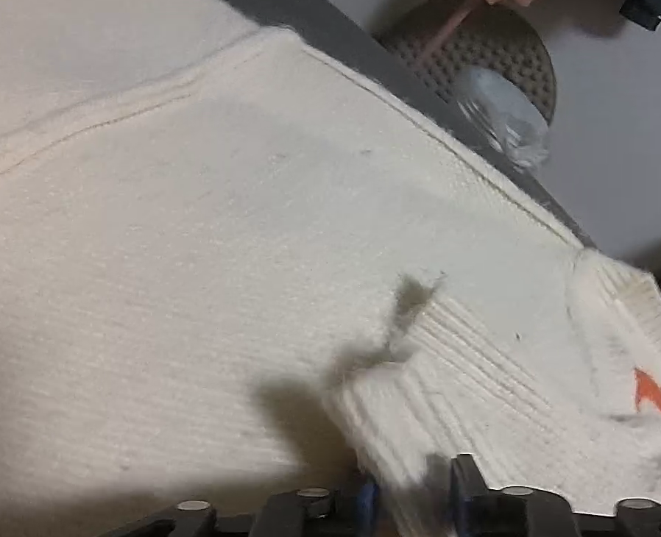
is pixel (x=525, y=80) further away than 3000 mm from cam no
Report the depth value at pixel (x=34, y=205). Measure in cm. 13 cm
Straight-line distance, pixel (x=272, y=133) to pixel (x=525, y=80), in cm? 128 cm
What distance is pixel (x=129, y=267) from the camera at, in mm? 139 mm
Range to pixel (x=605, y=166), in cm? 132 cm
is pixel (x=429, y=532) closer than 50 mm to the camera no
